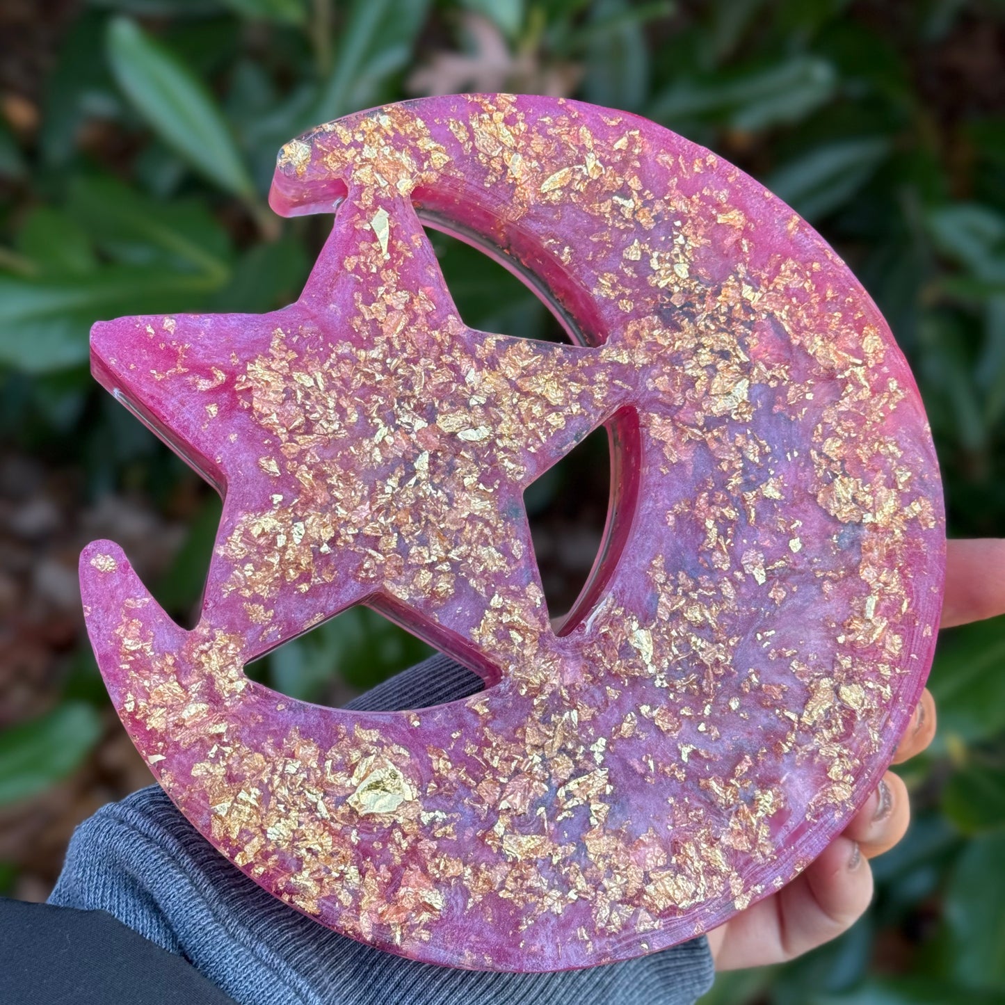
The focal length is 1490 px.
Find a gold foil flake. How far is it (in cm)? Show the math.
Position in the image: (379, 787)
Edges: (350, 783), (414, 790)
Size in pixels = √((414 - 350)² + (790 - 783)²) = 64 px
Real size ≈ 1.1 cm
Distance from the camera = focal length × real size / size in pixels = 1490 × 1.1 / 64 = 25.6 cm
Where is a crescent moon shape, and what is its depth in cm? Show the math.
Position in the image: (431, 535)
Edges: (485, 963), (588, 106)
Size in pixels = √((588 - 485)² + (963 - 106)²) = 863 px
Real size ≈ 15.1 cm
Distance from the camera = focal length × real size / size in pixels = 1490 × 15.1 / 863 = 26.1 cm
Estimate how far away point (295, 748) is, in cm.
25.0
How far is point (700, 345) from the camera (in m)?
0.27
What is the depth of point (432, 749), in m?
0.26
